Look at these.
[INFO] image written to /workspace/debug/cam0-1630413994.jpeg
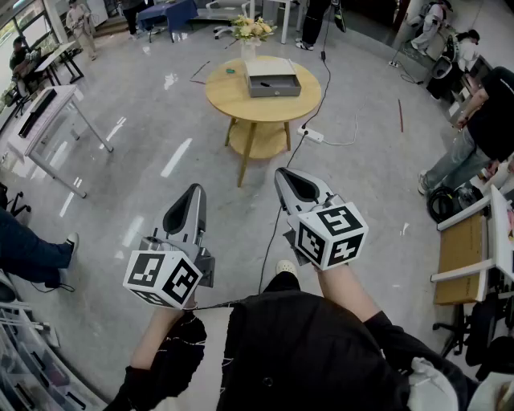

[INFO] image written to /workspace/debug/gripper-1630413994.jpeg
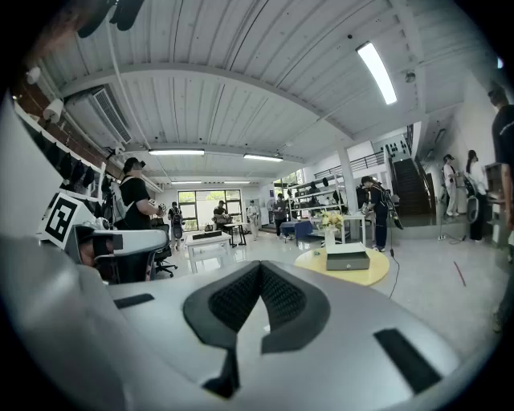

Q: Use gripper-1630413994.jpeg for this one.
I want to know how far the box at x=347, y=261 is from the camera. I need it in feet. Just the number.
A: 1.7
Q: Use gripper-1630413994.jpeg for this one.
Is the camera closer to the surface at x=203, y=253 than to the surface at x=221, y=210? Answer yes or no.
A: yes
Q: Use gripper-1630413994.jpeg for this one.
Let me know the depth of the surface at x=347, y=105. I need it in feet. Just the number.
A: 5.3
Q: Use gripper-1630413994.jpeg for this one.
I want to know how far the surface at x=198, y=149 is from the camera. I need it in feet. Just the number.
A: 7.5
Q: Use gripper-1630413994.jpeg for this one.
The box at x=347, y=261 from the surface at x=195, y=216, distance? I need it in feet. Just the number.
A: 18.1
